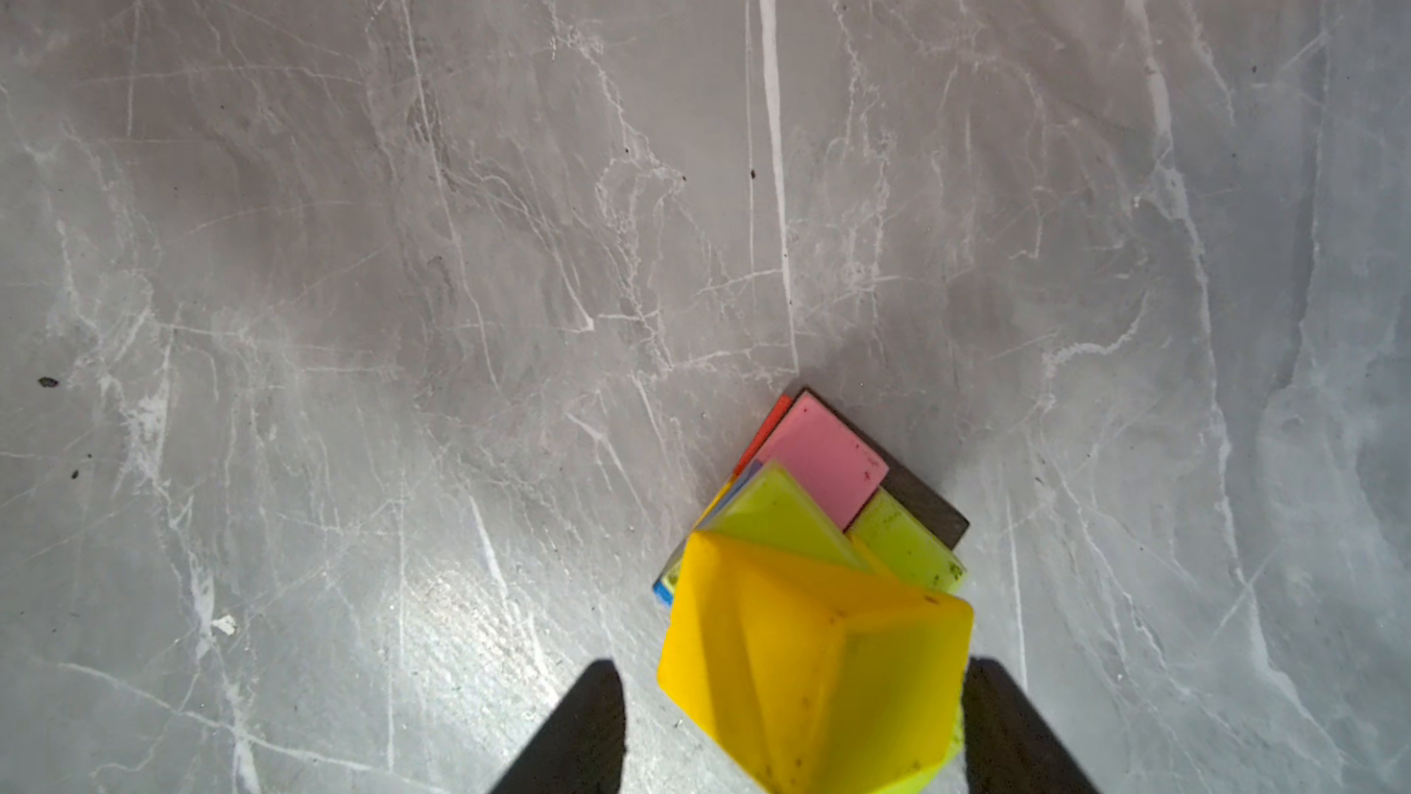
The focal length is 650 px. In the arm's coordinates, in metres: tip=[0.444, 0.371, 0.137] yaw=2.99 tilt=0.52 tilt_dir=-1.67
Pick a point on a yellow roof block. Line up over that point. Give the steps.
Yellow roof block: at (815, 694)
Spot straight below the gripper: (787, 688)
Offset right in the image ≈ 0.004 m
Offset up in the image ≈ 0.000 m
Image right, in the arm's axes = (cos(yaw), sin(yaw)) = (cos(2.99), sin(2.99)) = (-0.989, 0.151)
Image up, in the arm's axes = (-sin(yaw), cos(yaw)) = (-0.151, -0.989)
Move = offset right × image right + offset up × image up = 0.004 × (-0.989, 0.151) + 0.000 × (-0.151, -0.989) = (-0.004, 0.001) m
Goal = tip + move = (0.444, 0.371) + (-0.004, 0.001) = (0.440, 0.372) m
Length of the move = √((-0.004)² + 0.001²) = 0.004 m
Lined up before the move (within 0.02 m)? 0.004 < 0.02, so yes
